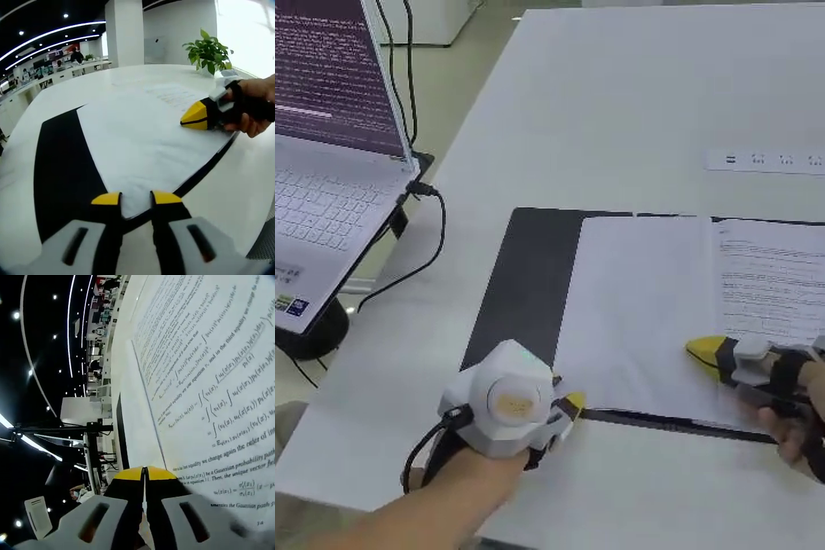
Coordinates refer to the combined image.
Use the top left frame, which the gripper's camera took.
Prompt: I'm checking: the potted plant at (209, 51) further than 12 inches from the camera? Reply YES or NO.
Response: YES.

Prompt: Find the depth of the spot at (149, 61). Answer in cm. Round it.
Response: I'd estimate 316 centimetres.

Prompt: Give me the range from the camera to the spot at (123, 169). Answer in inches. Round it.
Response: Looks like 6 inches.

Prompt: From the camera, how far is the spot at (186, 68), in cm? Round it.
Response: 95 centimetres, roughly.

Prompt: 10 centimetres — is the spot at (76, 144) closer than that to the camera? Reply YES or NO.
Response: NO.

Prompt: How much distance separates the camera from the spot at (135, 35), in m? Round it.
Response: Its depth is about 2.11 metres.

